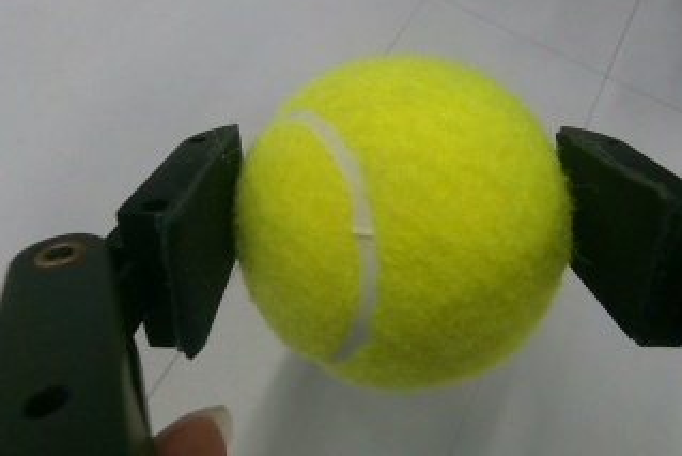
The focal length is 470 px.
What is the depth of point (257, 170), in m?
0.09
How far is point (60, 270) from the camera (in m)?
0.07
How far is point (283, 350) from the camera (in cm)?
15.5
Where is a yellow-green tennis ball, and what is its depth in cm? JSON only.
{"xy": [403, 215], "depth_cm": 8.0}
